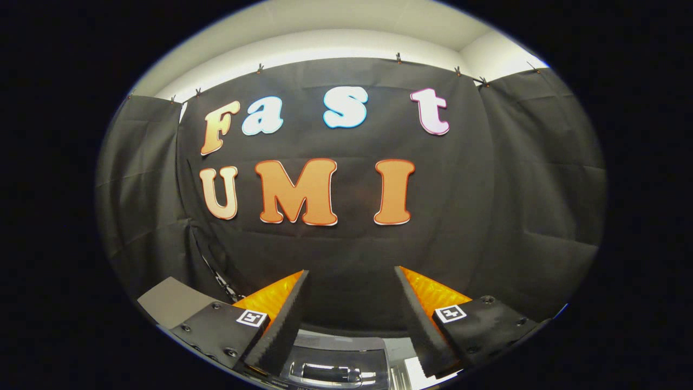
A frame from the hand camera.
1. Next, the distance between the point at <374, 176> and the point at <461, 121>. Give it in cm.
Roughly 60.8 centimeters.
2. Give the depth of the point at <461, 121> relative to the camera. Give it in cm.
Approximately 71.1 centimeters.
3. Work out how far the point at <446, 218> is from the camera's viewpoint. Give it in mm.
Roughly 750 millimeters from the viewpoint.
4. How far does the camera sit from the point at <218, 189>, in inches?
About 29.8 inches.
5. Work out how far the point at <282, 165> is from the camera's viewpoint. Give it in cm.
I'd say 73.8 centimeters.
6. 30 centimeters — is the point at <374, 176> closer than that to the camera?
No.
